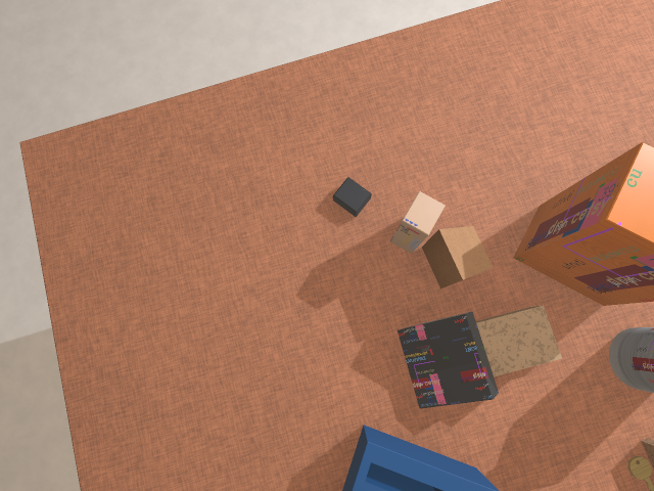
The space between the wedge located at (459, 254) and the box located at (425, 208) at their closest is 6 mm.
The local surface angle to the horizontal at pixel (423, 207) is 0 deg.
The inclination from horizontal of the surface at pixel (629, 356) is 90 deg.
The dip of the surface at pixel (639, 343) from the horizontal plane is 90 deg.
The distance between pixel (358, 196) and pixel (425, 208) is 103 mm.
